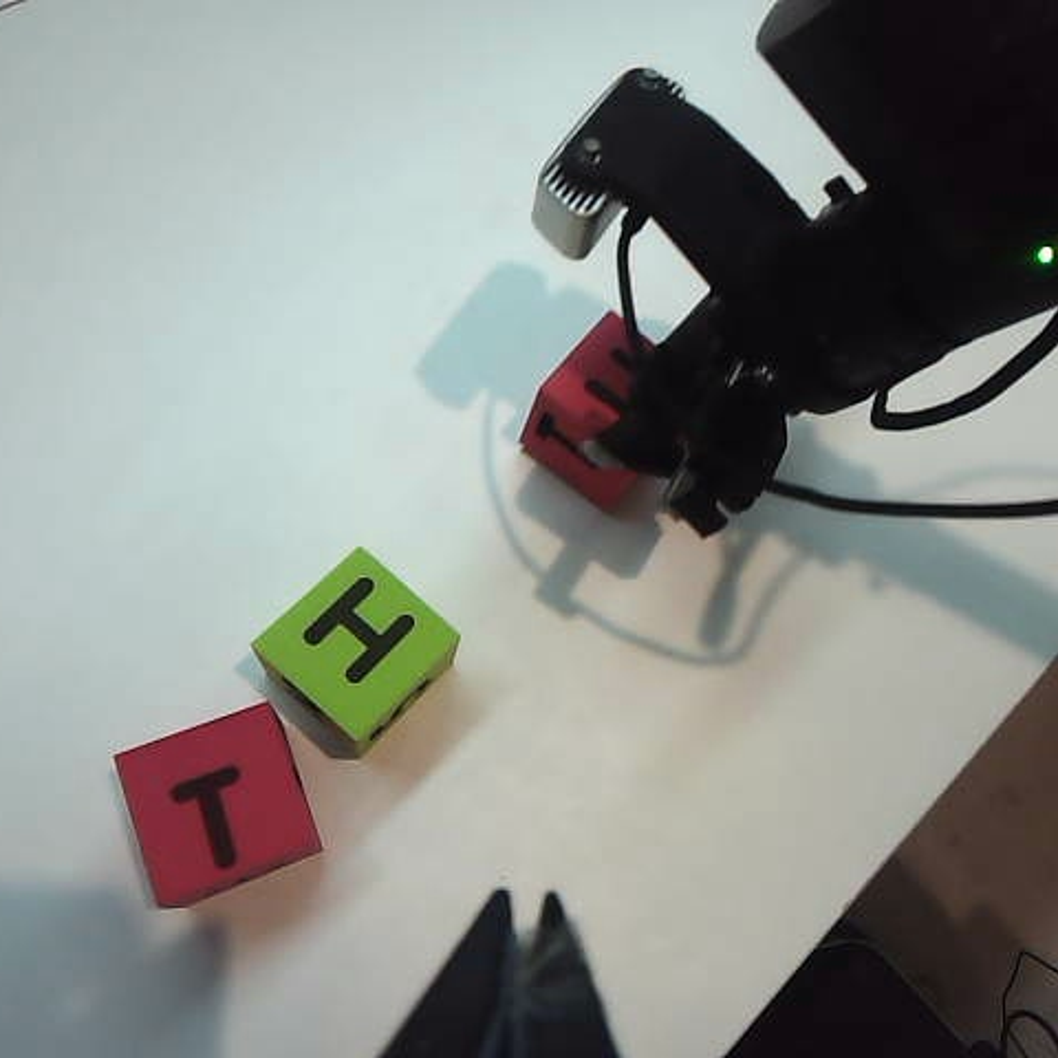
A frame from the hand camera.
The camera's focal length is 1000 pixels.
Prompt: If a marble started at the red block at <212, 792> and rolled straight toward the left edge of the photo, would it cross the photo's centre line?
Response: no

Prompt: Is the pixel column number of the green block at <360, 644> higher than that of the image's centre column?
Response: no

Prompt: Pushed sideways the long way to the frame's border, which border does the red block at <212, 792> hit, left or right?
Response: right

